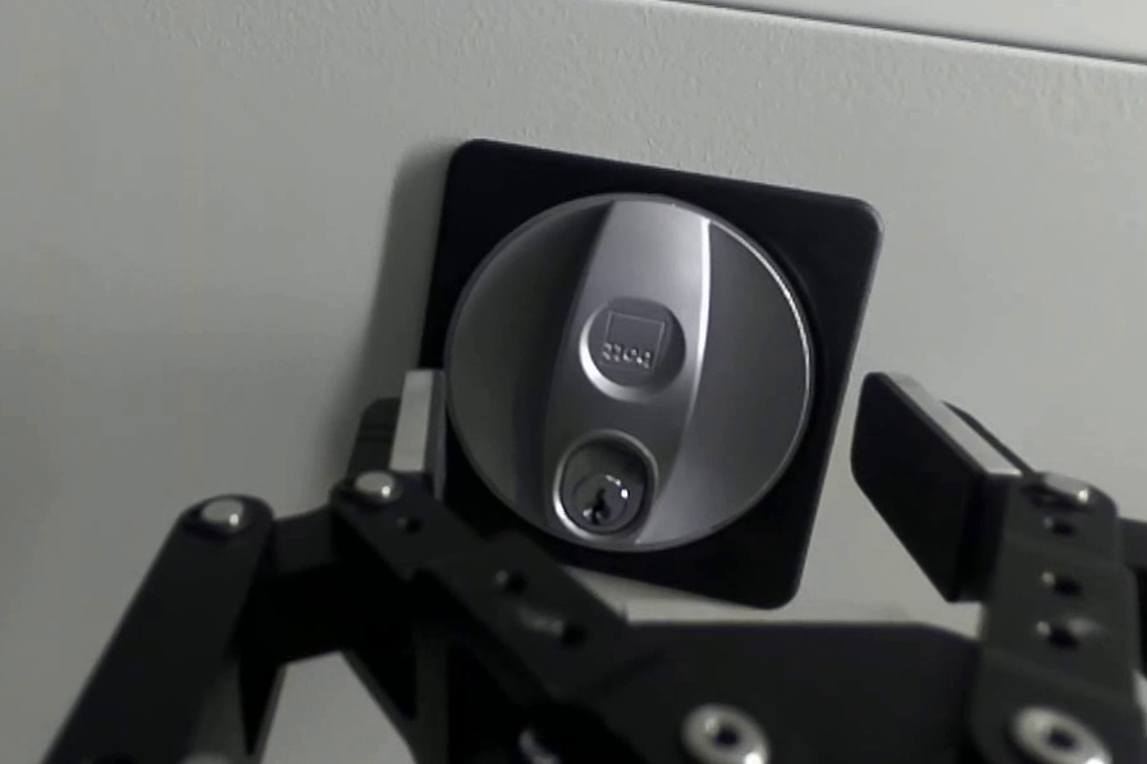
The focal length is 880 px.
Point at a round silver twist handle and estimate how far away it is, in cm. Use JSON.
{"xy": [630, 369], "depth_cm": 17.1}
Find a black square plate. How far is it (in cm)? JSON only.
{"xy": [830, 227], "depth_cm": 17.2}
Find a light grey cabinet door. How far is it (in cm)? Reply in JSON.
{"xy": [55, 227], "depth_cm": 20.1}
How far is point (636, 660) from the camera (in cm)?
8.1
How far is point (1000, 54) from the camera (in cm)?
16.7
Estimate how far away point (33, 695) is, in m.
0.22
